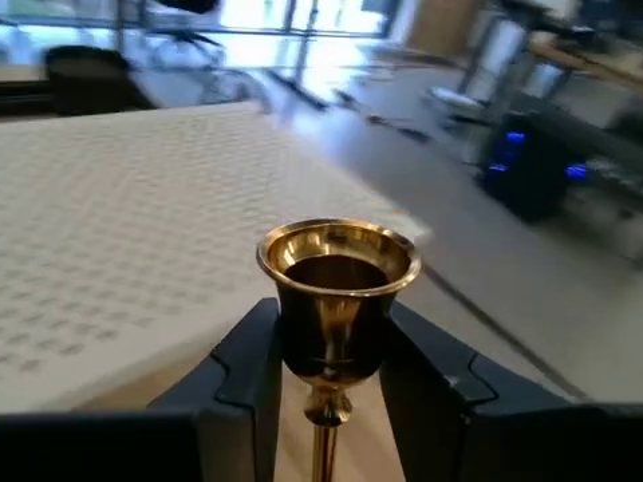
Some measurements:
- camera to point [268, 23] distance pls
Tell me briefly.
- Its depth is about 4.03 m.
- distance from camera to point [201, 225]? Tell me briefly.
- Somewhere near 0.27 m.
- point [422, 176] further than 1 m from cam
Return a boolean.
- True
- Point [201, 225] and point [391, 51]: distance? Tell me briefly.
- Somewhere around 5.40 m.
- distance from camera to point [122, 174]? Tell me briefly.
- Point [122, 174] sits about 0.29 m away.
- From this vantage point, how far off is point [275, 131]? Tell me briefly.
- Approximately 0.40 m.
- How far is point [205, 48] from where the picture was taken? Tell me briefly.
- Depth: 3.44 m.
- Say the depth of point [391, 51]. Tell me briefly.
- Estimated at 5.11 m.
